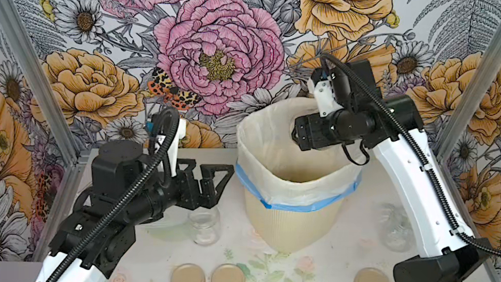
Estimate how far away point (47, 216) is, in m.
1.130
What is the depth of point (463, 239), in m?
0.533
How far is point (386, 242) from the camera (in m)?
1.031
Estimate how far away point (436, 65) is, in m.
1.048
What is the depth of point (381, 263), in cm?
98.9
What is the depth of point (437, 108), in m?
1.155
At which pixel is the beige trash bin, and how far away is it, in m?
(281, 230), 0.849 m
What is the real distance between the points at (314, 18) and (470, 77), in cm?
48.5
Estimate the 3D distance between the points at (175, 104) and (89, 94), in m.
0.242
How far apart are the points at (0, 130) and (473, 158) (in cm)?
125.4
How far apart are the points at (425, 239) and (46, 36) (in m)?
0.973
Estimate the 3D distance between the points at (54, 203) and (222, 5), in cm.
75.1
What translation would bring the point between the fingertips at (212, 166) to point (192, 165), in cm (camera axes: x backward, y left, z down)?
-2.5, 3.9, -0.3
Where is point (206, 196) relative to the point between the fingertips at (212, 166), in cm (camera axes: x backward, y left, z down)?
8.5, 0.4, 5.1
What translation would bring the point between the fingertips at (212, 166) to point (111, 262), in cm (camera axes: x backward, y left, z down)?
18.6, 11.7, 13.5
